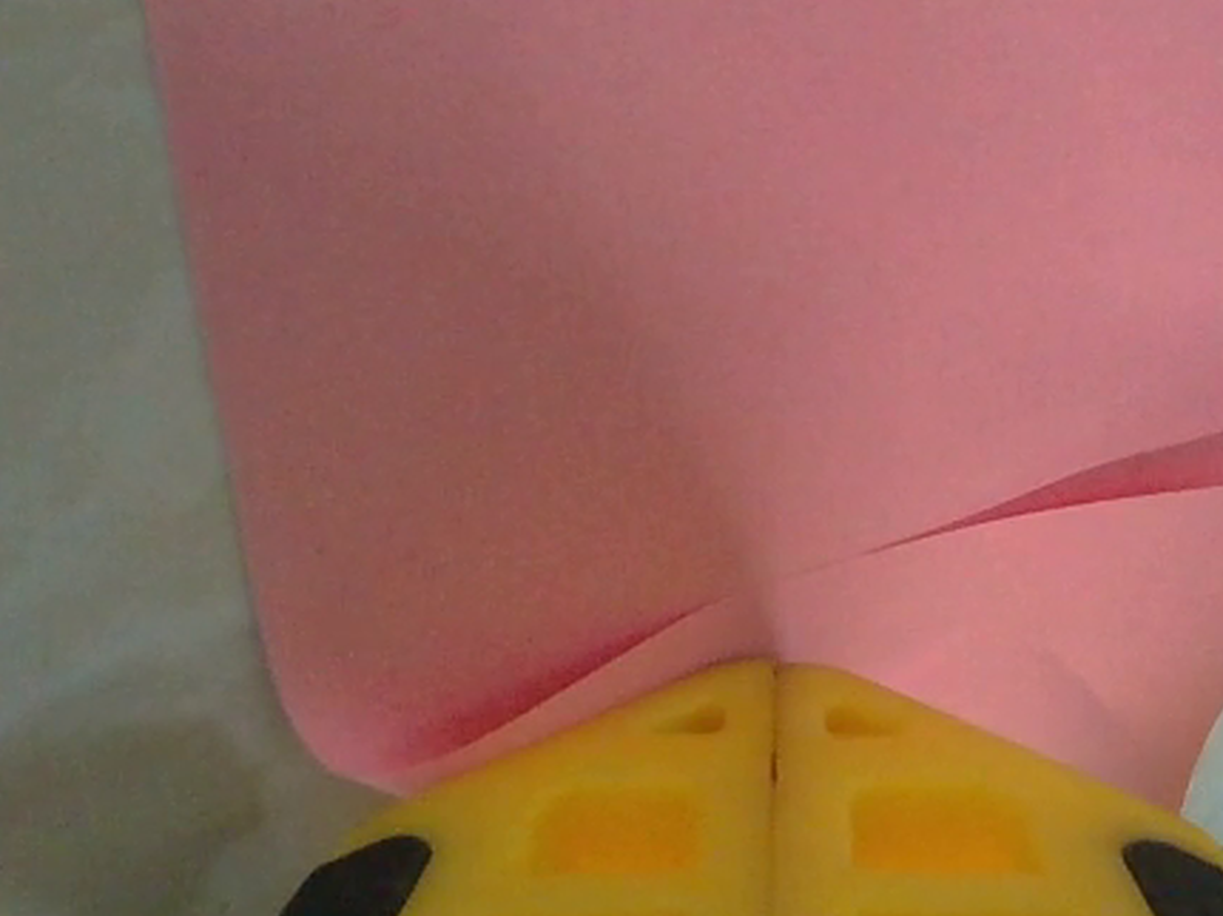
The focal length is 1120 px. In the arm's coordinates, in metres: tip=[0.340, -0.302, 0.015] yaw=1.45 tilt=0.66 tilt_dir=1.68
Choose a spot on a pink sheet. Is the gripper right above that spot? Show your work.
Pink sheet: at (746, 64)
Spot straight below the gripper: (764, 714)
Offset right in the image ~ -0.004 m
Offset up in the image ~ 0.054 m
Image right, in the arm's axes = (cos(yaw), sin(yaw)) = (cos(1.45), sin(1.45)) = (0.121, 0.993)
Image up, in the arm's axes = (-sin(yaw), cos(yaw)) = (-0.993, 0.121)
Move = offset right * image right + offset up * image up = -0.004 * (0.121, 0.993) + 0.054 * (-0.993, 0.121) = (-0.054, 0.003) m
Goal = tip + move = (0.340, -0.302) + (-0.054, 0.003) = (0.286, -0.299) m
Length of the move = sqrt((-0.054)**2 + 0.003**2) = 0.054 m
Lined up (within 0.02 m)? 0.054 >= 0.02, so no
